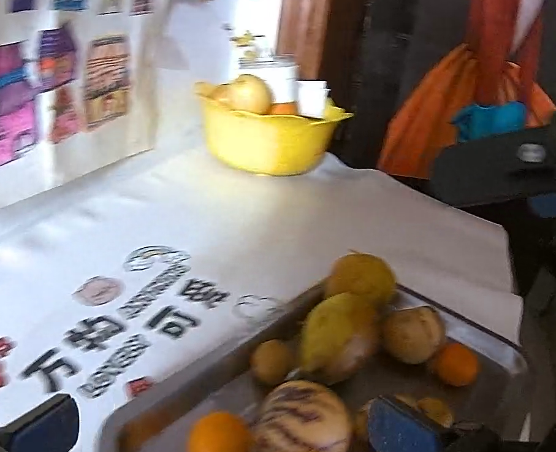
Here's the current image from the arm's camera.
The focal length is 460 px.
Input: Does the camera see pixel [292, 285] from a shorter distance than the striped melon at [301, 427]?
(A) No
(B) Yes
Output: (A)
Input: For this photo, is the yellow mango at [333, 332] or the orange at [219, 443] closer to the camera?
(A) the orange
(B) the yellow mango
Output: (A)
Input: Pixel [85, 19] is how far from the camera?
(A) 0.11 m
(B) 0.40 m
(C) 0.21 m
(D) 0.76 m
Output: (B)
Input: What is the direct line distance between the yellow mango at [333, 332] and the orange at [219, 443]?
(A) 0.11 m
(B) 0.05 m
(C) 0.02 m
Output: (A)
